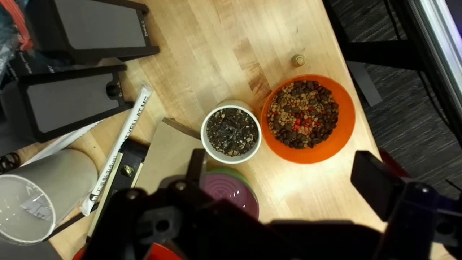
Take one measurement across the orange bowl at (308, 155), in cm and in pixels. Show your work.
Real span ≈ 12.3 cm
Edges: (299, 76), (316, 162)
Span in the image = √((316 − 299)² + (162 − 76)²) = 88 px
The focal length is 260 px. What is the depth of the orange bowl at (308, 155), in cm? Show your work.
Depth = focal length × real span / span in the image = 260 × 12.3 / 88 = 36.3 cm
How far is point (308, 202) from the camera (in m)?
0.428
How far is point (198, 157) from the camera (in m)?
0.139
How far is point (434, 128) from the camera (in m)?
1.426
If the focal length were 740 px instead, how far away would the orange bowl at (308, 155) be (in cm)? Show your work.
Depth = focal length × real span / span in the image = 740 × 12.3 / 88 = 103.4 cm
